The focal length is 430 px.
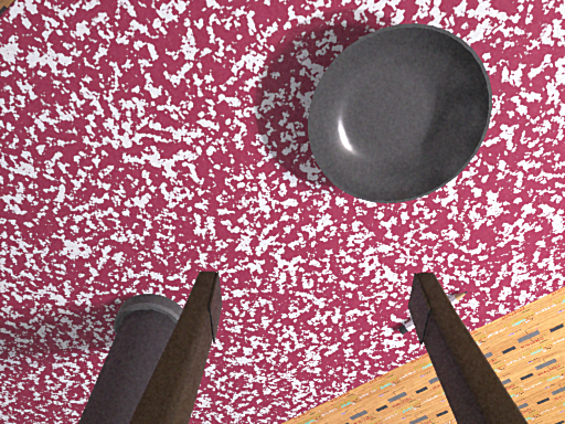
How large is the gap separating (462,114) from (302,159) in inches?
6.38

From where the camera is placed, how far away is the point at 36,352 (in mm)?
586

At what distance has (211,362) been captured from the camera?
60.1cm

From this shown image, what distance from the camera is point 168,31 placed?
1.289 ft

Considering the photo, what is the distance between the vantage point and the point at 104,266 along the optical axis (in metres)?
0.519

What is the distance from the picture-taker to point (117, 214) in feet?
1.589

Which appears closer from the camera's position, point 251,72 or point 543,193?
point 251,72

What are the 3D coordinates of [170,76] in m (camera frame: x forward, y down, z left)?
(0.412, -0.129, 0.107)

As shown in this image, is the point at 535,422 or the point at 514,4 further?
the point at 535,422

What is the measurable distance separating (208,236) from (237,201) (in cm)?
5.9

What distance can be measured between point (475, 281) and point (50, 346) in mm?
561

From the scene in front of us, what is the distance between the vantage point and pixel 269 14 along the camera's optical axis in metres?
0.388

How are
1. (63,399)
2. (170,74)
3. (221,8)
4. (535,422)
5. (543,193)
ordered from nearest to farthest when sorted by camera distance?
1. (221,8)
2. (170,74)
3. (543,193)
4. (63,399)
5. (535,422)

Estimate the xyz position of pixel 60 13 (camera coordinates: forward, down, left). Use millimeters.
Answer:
(384, -176, 197)

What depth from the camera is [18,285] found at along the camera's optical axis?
0.530 meters

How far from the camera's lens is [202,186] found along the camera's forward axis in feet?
1.538

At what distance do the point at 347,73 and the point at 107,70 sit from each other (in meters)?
0.225
